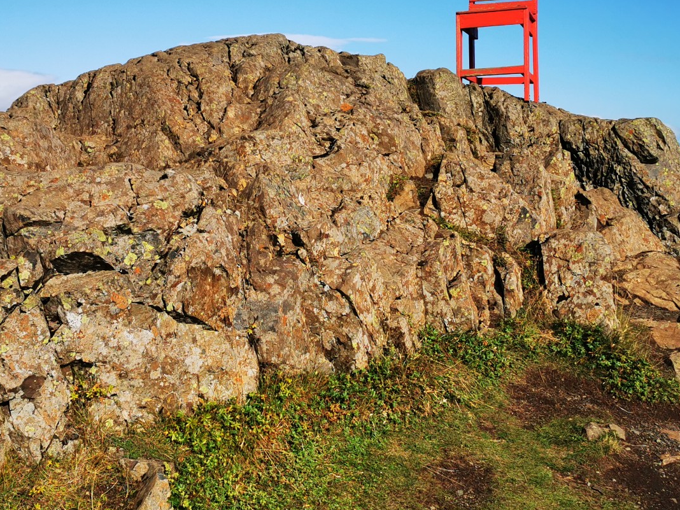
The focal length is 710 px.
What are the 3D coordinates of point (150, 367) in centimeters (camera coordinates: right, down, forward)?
(-331, 194, 1235)

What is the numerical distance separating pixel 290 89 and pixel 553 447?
410 inches

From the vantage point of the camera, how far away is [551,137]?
22416 mm

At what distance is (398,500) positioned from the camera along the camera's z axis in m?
11.6

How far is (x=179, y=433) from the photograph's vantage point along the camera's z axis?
38.9 feet

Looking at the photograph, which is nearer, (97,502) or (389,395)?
(97,502)

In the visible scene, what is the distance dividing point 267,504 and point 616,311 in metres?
10.6

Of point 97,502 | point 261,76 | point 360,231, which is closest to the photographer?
point 97,502

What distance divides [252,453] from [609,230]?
13.2m

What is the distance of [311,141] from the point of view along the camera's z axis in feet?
56.5

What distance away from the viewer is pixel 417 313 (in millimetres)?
15758

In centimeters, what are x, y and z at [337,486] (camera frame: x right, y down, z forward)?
(-8, 360, 1164)

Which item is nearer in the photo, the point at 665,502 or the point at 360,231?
the point at 665,502

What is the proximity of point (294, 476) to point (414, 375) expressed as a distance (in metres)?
3.75

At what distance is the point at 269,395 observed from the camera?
514 inches

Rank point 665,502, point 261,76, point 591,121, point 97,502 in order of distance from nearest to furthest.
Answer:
point 97,502 < point 665,502 < point 261,76 < point 591,121

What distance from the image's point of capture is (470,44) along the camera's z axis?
23801 mm

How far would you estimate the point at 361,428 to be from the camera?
42.7 feet

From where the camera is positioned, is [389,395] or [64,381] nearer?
[64,381]

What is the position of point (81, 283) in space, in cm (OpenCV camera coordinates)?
(-460, 51, 1240)

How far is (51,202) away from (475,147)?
41.5 ft

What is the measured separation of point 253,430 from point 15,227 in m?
5.67

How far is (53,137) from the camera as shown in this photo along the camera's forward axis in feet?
52.0
